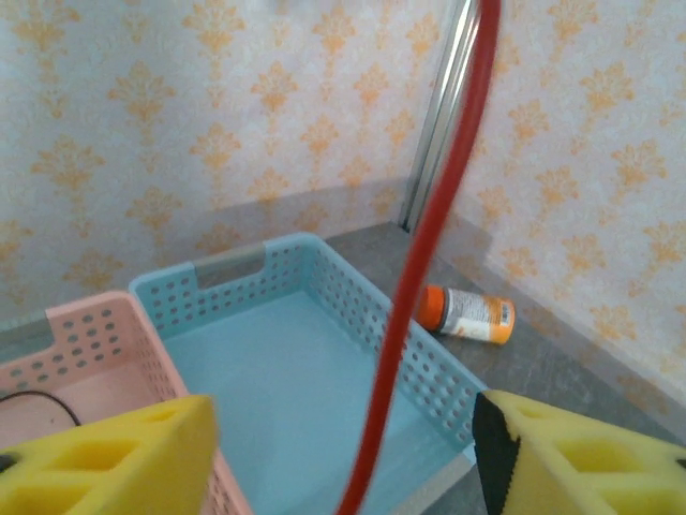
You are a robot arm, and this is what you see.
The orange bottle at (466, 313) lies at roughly 48.5cm from the camera.
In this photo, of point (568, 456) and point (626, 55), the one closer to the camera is point (568, 456).
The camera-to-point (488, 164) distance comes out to 61.4cm.
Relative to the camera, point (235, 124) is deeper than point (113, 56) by 10.5cm.
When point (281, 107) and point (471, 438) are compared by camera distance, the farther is point (281, 107).
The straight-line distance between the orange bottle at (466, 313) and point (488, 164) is 24.9cm.
